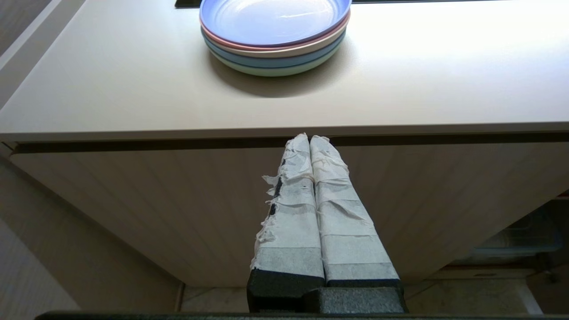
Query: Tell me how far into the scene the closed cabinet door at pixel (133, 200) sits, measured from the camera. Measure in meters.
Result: 0.440 m
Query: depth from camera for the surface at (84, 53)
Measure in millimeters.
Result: 391 mm
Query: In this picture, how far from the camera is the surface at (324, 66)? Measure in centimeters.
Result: 35.9 cm
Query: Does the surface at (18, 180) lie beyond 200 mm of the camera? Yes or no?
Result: yes
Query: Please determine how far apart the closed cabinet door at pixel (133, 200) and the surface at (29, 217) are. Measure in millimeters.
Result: 141 mm
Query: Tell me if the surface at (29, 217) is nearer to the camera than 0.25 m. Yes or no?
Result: no
